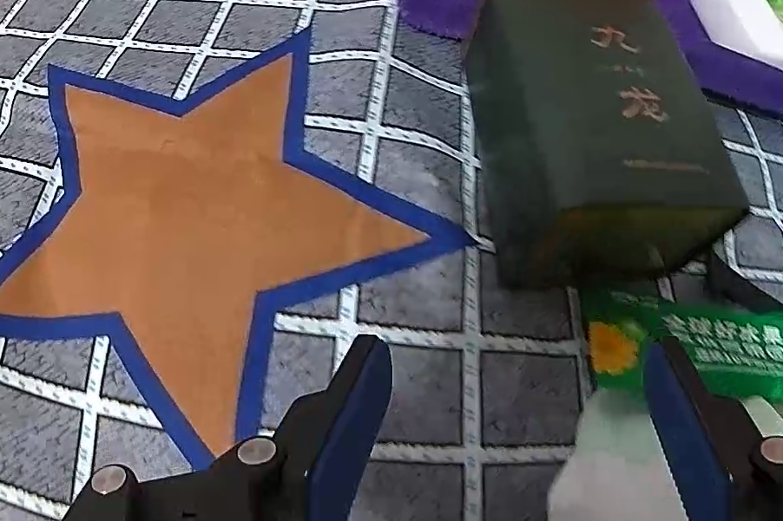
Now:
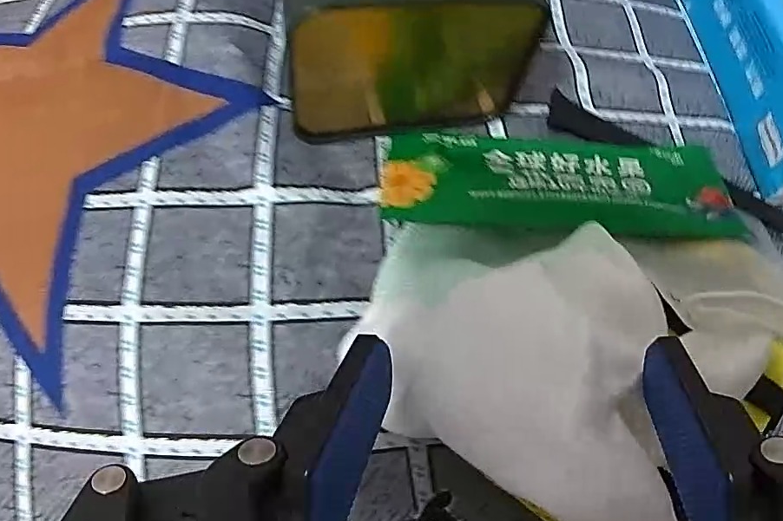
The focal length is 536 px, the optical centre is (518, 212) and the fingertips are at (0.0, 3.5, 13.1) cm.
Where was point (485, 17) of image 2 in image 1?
[705, 212]
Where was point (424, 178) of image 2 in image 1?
[628, 345]
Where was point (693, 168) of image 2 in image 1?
out of view
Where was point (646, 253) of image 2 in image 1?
out of view
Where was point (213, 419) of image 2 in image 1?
out of view
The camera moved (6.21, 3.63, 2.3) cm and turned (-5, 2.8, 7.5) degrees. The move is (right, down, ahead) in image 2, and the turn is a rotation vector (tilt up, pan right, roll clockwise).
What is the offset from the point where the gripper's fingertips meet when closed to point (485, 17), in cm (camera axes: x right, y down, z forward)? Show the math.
Same point in image 1: (705, 212)
Lens distortion: small
With the camera's turn undone = (705, 212) rotated by (5, -2.8, -7.5) degrees = (673, 143)
Parallax in x = 673 − 485 = 188 px
Pixels from centre = 673 − 518 = 155 px
Depth = (focal length × move right − pixels from centre × move ahead) / parallax = (536 × 6.21 − 155 × 2.3) / 188 = (3328.56 − 356.5) / 188 = 2972.06 / 188 = 15.8 cm
Right of the camera ≈ -1.0 cm
Down from the camera ≈ -6.0 cm
From the fingertips = (right, down, depth) − fingertips = (-1.0, -6.0, 15.8) − (0.0, 3.5, 13.1) = (-1.0, -9.5, 2.7) cm
Between the fingers? no
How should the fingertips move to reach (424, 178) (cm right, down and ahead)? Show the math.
Same point in image 1: (628, 345)
Lens distortion: small
With the camera's turn undone = (628, 345) rotated by (5, -2.8, -7.5) degrees = (612, 282)
Parallax in x = 612 − 424 = 188 px
Pixels from centre = 612 − 518 = 94 px
Depth = (focal length × move right − pixels from centre × move ahead) / parallax = (536 × 6.21 − 94 × 2.3) / 188 = (3328.56 − 216.2) / 188 = 3112.36 / 188 = 16.6 cm
Right of the camera = (x − centre x) × depth / focal length = (424 − 518) × 16.6 / 536 = -2.9 cm
Down from the camera = (y − centre y) × depth / focal length = (178 − 212) × 16.6 / 536 = -1.1 cm
From the fingertips = (right, down, depth) − fingertips = (-2.9, -1.1, 16.6) − (0.0, 3.5, 13.1) = (-2.9, -4.6, 3.5) cm
Between the fingers? no
